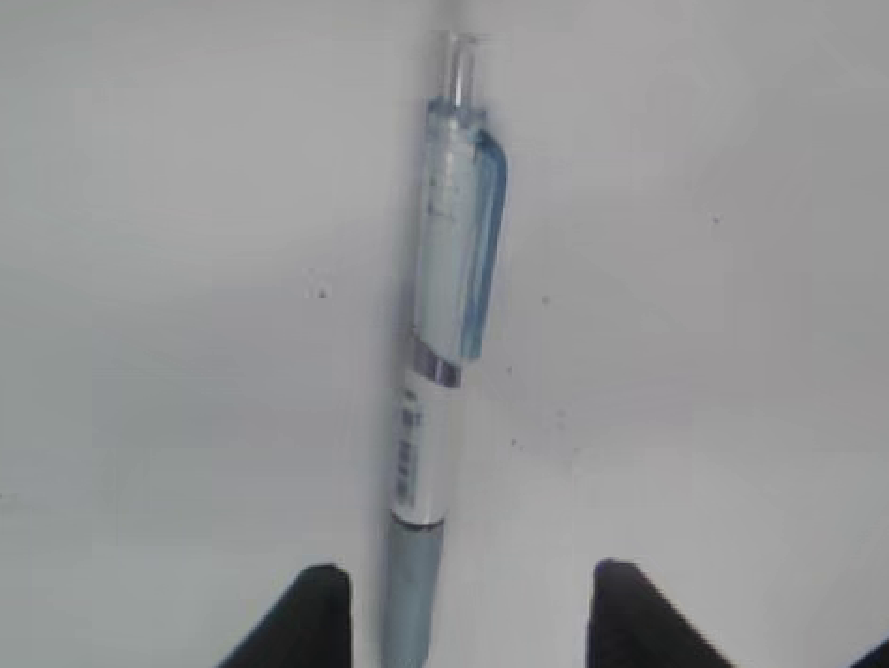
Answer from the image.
(1) My camera shows the pen at (x=436, y=363); should I move up or down in this frame to point straight at it?
Solution: up
(2) Does the TCP fall short of the pen at (x=436, y=363) after 4 cm along its heading? (Y/N)
Solution: Y
(3) lateral delta fingertips to the pen at (x=436, y=363)
I need it in centimeters.
Solution: left by 0.6 cm
